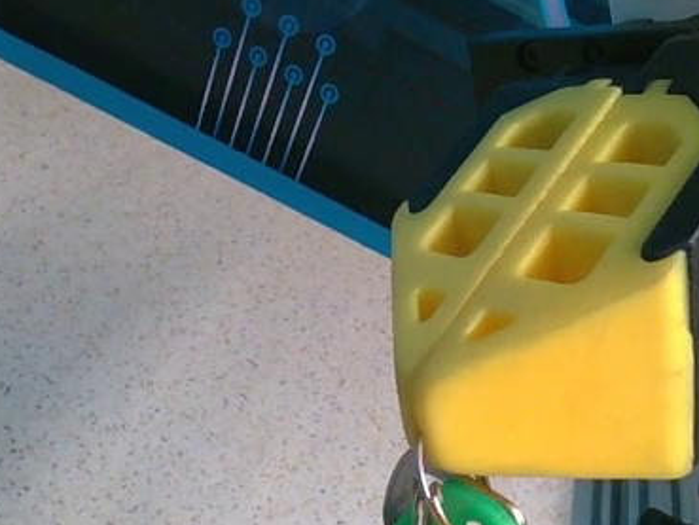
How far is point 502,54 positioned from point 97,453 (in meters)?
0.347

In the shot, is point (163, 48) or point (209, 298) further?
point (163, 48)

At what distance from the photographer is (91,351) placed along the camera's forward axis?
0.473 m

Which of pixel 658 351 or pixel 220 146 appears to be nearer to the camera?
pixel 658 351

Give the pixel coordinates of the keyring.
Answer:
(432, 505)

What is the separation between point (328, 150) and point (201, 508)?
1.302 feet

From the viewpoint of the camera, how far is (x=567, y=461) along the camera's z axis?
9.6 centimetres

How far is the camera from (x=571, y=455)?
9.6 cm

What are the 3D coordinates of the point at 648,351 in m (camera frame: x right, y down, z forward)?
(0.038, 0.011, 0.090)

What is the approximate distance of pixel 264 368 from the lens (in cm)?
51.2

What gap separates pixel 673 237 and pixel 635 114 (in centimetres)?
2.9

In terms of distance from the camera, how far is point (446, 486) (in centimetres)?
10.3

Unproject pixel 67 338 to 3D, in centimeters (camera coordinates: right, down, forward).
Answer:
(-17.6, 4.8, 47.5)

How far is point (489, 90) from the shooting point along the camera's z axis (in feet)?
0.530

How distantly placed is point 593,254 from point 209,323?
452mm

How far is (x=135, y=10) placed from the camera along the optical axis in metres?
0.716

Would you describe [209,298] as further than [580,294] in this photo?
Yes

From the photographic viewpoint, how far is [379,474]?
0.471 m
